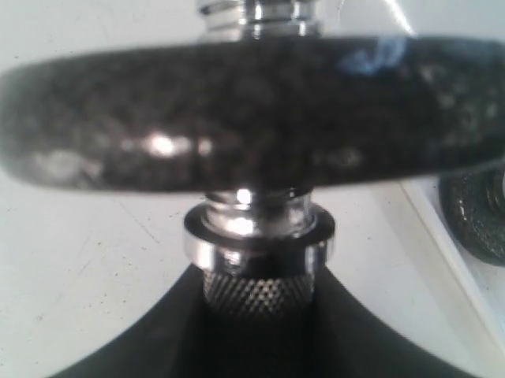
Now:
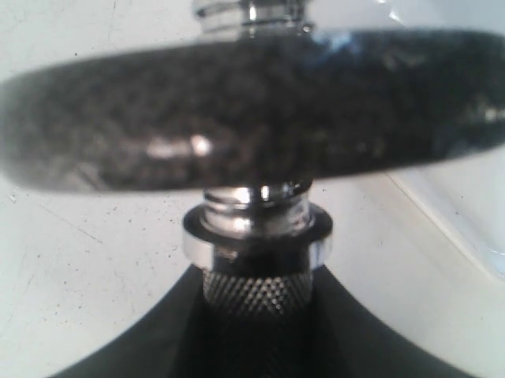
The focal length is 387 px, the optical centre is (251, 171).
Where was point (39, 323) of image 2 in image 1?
[82, 309]
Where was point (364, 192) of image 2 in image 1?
[405, 248]
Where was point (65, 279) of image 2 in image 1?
[115, 272]
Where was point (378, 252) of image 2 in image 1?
[407, 310]
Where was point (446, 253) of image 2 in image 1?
[470, 325]
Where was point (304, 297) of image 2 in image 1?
on the gripper
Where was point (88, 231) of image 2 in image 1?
[147, 229]
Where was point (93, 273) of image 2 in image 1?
[142, 272]
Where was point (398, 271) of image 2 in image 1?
[422, 333]
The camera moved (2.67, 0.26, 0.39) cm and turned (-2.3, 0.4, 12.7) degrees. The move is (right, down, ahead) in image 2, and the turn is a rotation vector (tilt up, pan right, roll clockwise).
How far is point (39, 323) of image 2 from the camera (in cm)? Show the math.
Match in image 1: (82, 309)
Lens distortion: small
Without the rotation = (82, 309) rotated by (2.3, -0.4, -12.7) degrees = (114, 326)
Shift in x = 114 - 39 = 75 px
Pixels from centre = 114 - 251 = -137 px
Depth = (focal length * move right - pixels from centre * move ahead) / shift = (387 * 2.67 - (-137) * 0.39) / 75 = (1033.29 - (-53.43)) / 75 = 1086.72 / 75 = 14.5 cm
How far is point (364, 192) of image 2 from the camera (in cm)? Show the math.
Match in image 1: (405, 248)
Lens distortion: small
Without the rotation = (405, 248) rotated by (2.3, -0.4, -12.7) degrees = (412, 197)
Shift in x = 412 - 364 = 48 px
Pixels from centre = 412 - 251 = 161 px
Depth = (focal length * move right - pixels from centre * move ahead) / shift = (387 * 2.67 - 161 * 0.39) / 48 = (1033.29 - 62.79) / 48 = 970.5 / 48 = 20.2 cm
